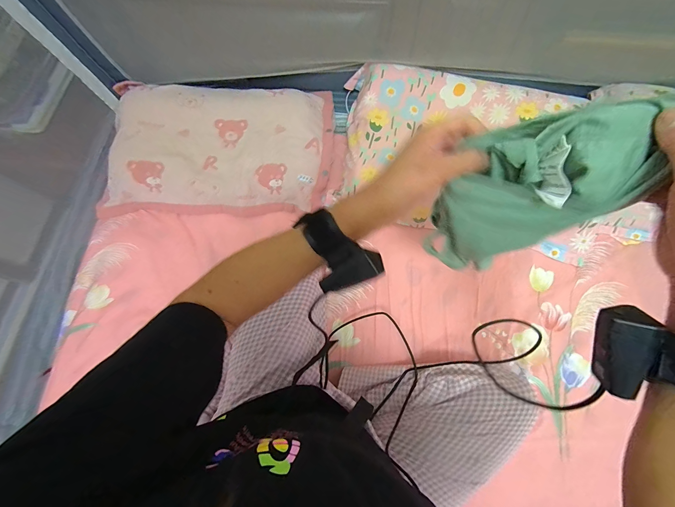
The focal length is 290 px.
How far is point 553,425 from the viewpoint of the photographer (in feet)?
1.90

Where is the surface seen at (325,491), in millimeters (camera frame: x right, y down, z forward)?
(-9, 189, 228)

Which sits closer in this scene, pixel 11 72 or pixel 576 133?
pixel 576 133

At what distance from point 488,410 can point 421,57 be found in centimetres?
80.5

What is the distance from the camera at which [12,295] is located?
0.99m

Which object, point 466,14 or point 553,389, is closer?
point 553,389

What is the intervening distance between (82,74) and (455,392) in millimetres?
1047

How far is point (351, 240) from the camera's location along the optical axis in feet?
0.95

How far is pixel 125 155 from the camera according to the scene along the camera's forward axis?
66.2cm

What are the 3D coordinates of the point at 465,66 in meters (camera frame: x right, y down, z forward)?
(0.336, -0.489, 0.748)

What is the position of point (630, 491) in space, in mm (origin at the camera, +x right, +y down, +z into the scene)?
(249, 202, 243)

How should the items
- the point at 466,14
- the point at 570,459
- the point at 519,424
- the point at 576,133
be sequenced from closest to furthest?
the point at 576,133, the point at 519,424, the point at 570,459, the point at 466,14

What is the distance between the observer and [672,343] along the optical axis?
0.674ft

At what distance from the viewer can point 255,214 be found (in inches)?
27.93

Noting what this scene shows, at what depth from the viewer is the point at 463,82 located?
69.5 centimetres

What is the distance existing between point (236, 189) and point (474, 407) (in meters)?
0.66

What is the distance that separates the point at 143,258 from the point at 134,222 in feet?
0.29

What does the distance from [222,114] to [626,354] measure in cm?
83.5

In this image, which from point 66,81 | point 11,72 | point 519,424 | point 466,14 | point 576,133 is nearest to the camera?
point 576,133

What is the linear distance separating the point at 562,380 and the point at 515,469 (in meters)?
0.21

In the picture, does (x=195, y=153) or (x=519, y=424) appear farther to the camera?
(x=195, y=153)

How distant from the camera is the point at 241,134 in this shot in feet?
2.34

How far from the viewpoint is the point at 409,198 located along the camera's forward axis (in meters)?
0.27
